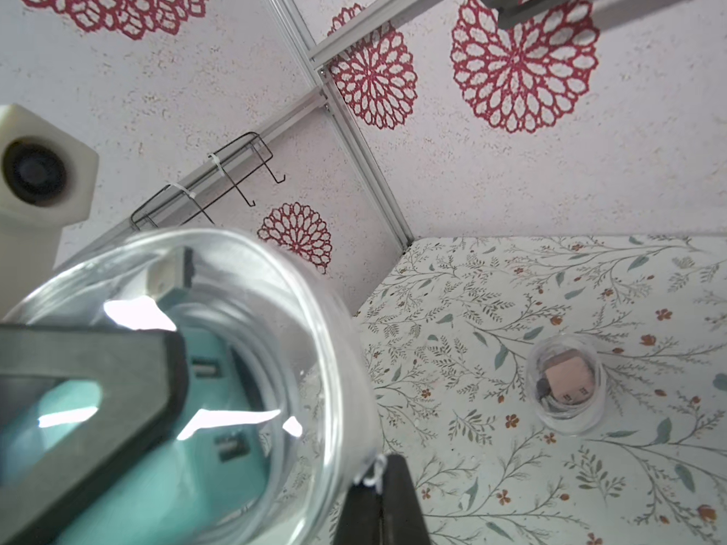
Give me the range from the camera to the pink charger @ [566, 391]. (in cm) 38.7 centimeters.
pixel [492, 363] further than 60 centimeters from cam
(yes/no) No.
From where this photo was taken, how far away is pixel [658, 422], in cm? 34.3 centimeters.
distance from camera to pixel [649, 33], in cm? 40.5 centimeters.
Pixel [378, 211] vs pixel [221, 128]: is the first one farther from the camera? (yes/no) Yes.
